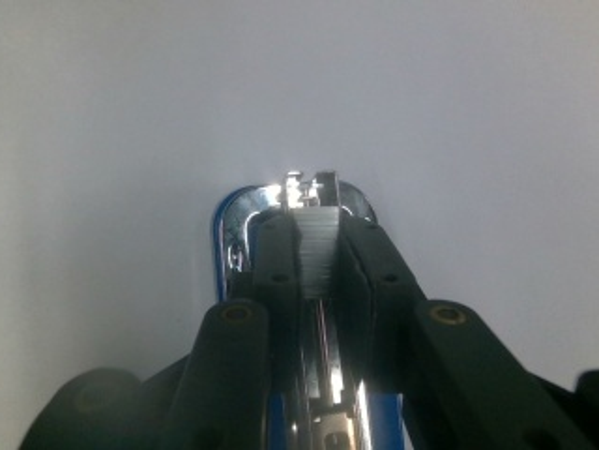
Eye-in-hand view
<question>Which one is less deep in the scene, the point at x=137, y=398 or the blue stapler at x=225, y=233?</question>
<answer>the point at x=137, y=398</answer>
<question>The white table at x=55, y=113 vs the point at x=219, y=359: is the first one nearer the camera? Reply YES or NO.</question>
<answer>NO</answer>
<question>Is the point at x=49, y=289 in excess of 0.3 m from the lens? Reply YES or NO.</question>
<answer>NO</answer>
